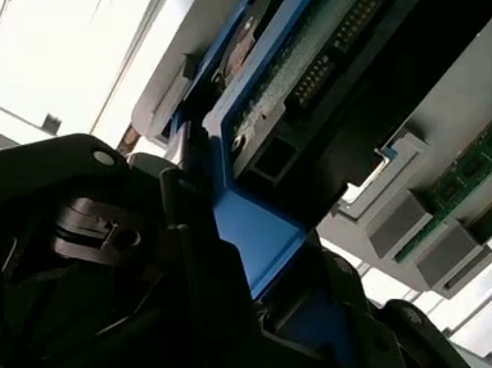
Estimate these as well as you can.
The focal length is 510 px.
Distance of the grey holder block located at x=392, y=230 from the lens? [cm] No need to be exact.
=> Roughly 27 cm.
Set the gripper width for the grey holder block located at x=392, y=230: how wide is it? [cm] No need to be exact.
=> My estimate is 2 cm.
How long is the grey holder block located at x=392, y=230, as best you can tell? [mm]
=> close to 34 mm
